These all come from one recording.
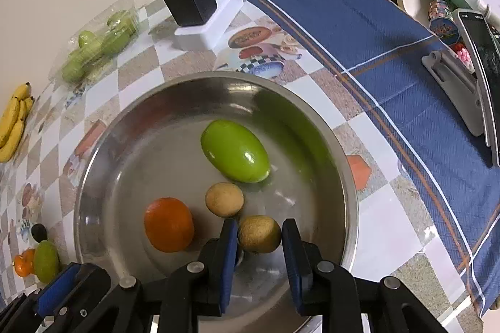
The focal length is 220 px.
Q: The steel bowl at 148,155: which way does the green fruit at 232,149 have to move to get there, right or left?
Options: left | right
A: left
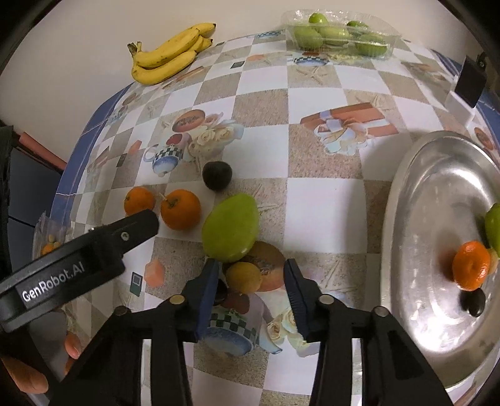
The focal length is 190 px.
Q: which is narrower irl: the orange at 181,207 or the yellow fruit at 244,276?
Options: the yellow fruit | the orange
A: the yellow fruit
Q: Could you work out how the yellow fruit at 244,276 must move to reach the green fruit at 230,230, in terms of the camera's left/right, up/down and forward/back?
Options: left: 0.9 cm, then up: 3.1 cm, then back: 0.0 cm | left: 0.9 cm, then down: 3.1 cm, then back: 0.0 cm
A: left: 0.9 cm, then up: 3.1 cm, then back: 0.0 cm
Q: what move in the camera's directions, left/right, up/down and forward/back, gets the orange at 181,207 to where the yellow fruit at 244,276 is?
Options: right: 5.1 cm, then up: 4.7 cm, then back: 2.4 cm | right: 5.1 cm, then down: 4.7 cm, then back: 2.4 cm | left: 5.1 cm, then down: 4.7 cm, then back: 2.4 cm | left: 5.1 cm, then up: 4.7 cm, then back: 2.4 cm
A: right: 5.1 cm, then down: 4.7 cm, then back: 2.4 cm
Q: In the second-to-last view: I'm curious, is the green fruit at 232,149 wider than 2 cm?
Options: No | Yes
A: Yes
